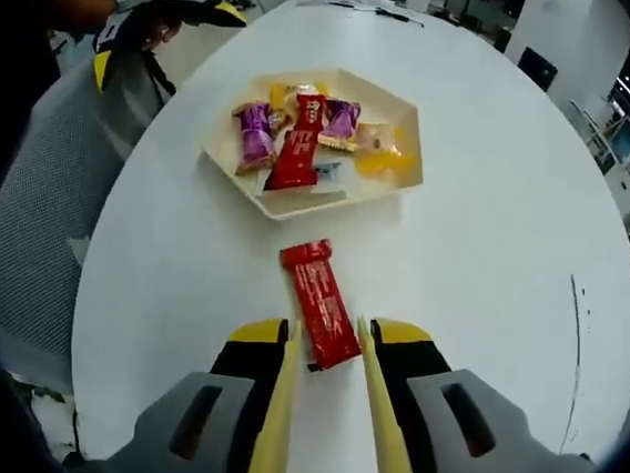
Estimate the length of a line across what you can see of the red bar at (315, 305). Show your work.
Real span ~ 2.7 cm
Endpoints: (300, 310), (342, 298)
Span in pixels = sqrt((342 - 300)**2 + (310 - 298)**2) = 44 px
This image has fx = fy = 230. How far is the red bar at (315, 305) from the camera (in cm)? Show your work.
Depth = focal length * real span / span in pixels = 230 * 2.7 / 44 = 14.1 cm
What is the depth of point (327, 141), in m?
0.202
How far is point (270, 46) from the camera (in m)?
0.375
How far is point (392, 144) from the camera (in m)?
0.197
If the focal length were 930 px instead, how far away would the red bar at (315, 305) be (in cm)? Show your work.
Depth = focal length * real span / span in pixels = 930 * 2.7 / 44 = 57.1 cm
